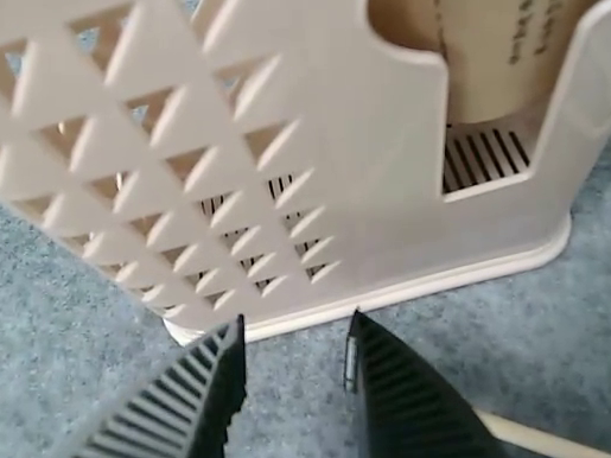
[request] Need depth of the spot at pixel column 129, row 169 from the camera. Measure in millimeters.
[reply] approx. 101 millimetres
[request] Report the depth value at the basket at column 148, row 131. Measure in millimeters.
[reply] approx. 96 millimetres
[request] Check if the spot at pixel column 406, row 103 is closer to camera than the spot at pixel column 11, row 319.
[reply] yes
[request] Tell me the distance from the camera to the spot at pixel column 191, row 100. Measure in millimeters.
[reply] approx. 89 millimetres
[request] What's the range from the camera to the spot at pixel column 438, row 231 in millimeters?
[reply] approx. 149 millimetres
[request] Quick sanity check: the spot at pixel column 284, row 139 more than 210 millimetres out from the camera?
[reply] no
